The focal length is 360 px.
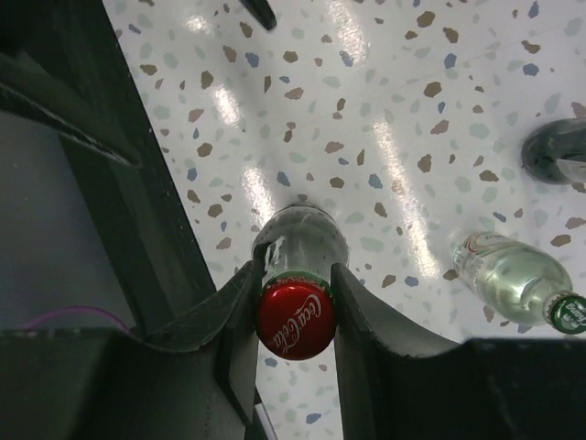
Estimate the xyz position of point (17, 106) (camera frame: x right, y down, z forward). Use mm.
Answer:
(-112, -47, 141)

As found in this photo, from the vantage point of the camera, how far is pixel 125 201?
1.405ft

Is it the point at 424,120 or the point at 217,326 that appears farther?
the point at 424,120

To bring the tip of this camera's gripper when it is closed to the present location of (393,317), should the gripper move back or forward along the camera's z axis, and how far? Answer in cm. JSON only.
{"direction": "back", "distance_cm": 6.0}

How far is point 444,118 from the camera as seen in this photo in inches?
15.06

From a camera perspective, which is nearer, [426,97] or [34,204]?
[426,97]

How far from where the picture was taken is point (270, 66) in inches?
15.49

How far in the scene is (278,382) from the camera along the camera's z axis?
65 mm

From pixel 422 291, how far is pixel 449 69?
0.24 m

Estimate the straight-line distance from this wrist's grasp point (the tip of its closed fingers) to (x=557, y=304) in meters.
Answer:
0.20

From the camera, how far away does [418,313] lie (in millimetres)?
416

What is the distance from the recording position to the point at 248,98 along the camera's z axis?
0.40 metres

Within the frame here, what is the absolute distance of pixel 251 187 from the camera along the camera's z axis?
0.41 metres

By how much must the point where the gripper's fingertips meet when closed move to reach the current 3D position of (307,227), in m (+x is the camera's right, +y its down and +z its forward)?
(0.005, -0.017, 0.049)

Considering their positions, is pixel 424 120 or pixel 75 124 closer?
pixel 75 124

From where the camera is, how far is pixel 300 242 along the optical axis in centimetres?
18.1

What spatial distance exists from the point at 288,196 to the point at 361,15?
207mm

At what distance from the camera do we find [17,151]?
434 millimetres

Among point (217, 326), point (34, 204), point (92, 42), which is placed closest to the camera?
point (217, 326)

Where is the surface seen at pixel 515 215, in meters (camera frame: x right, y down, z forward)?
(0.235, -0.011, 0.389)

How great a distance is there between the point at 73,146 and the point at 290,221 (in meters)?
0.35

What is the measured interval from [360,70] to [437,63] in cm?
8.0

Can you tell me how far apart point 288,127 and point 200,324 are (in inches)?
13.66

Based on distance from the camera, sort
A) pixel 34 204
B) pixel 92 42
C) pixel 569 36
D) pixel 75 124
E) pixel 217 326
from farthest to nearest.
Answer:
pixel 34 204
pixel 92 42
pixel 569 36
pixel 75 124
pixel 217 326

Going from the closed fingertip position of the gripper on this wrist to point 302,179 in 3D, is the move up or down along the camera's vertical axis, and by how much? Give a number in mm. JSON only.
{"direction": "up", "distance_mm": 70}

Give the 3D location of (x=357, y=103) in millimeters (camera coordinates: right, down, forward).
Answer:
(62, -133, 390)

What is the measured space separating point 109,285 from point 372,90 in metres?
0.39
